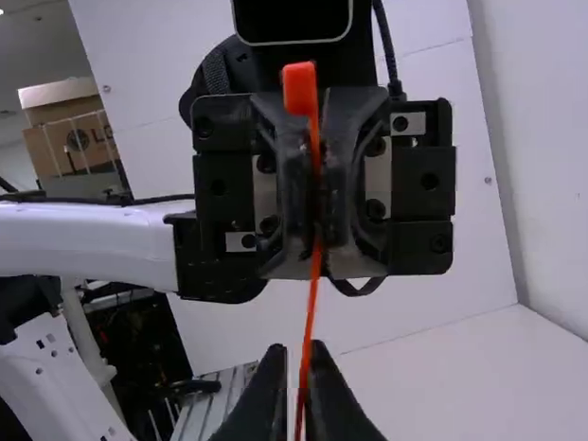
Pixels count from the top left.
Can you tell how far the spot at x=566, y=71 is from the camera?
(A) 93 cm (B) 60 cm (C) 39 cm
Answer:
(B)
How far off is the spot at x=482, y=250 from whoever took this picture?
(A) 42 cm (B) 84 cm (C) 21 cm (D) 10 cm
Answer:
(B)
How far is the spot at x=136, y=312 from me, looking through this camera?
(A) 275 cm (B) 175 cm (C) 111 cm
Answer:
(B)
